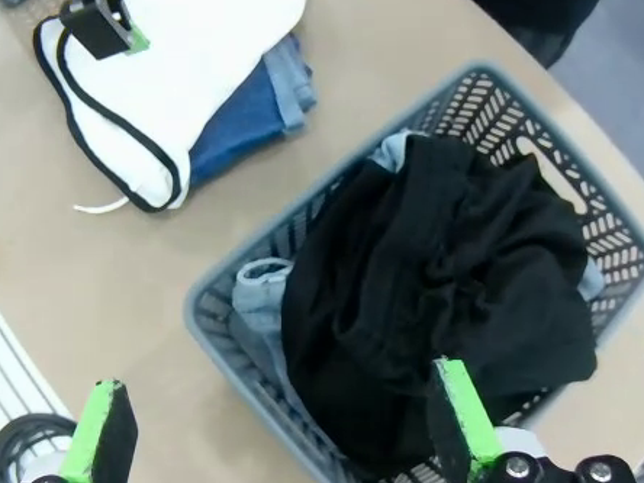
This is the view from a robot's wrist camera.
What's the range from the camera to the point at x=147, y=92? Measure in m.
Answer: 0.451 metres
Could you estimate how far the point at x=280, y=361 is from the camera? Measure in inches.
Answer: 16.7 inches
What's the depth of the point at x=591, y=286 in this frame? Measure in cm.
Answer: 40.2 centimetres
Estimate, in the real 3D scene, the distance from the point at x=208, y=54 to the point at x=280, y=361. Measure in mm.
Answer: 281 millimetres
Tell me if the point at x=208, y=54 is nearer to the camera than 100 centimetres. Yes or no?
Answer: yes
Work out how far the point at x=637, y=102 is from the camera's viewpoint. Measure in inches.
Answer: 61.7 inches
